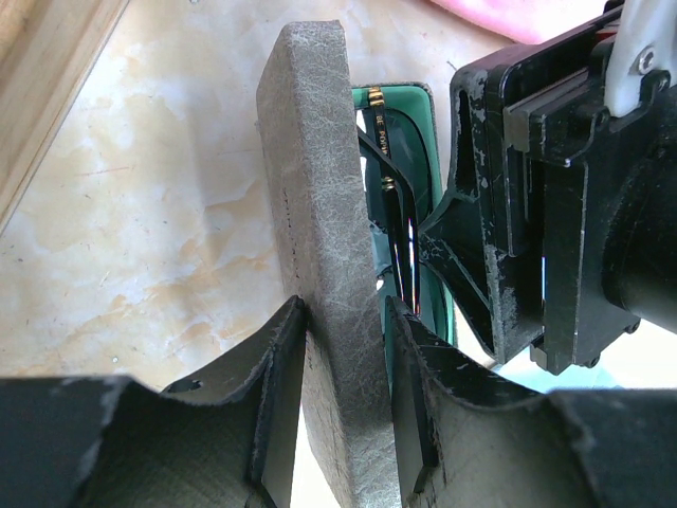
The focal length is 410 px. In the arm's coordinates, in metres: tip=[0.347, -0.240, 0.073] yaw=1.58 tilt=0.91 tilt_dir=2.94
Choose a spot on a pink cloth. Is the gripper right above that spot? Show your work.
Pink cloth: at (532, 21)
Spot straight below the gripper: (346, 307)
Gap right in the image ≈ 0.105 m
Gap up in the image ≈ 0.136 m
Image right, in the arm's axes = (cos(yaw), sin(yaw)) = (cos(1.58), sin(1.58)) = (-0.009, 1.000)
Image up, in the arm's axes = (-sin(yaw), cos(yaw)) = (-1.000, -0.009)
Move = gap right * image right + gap up * image up = 0.105 * (-0.009, 1.000) + 0.136 * (-1.000, -0.009) = (-0.137, 0.104) m
New position = tip + move = (0.347, -0.240) + (-0.137, 0.104) = (0.210, -0.136) m
Length of the move = sqrt((-0.137)^2 + 0.104^2) = 0.172 m
Lined up (within 0.02 m)? 0.172 >= 0.02, so no
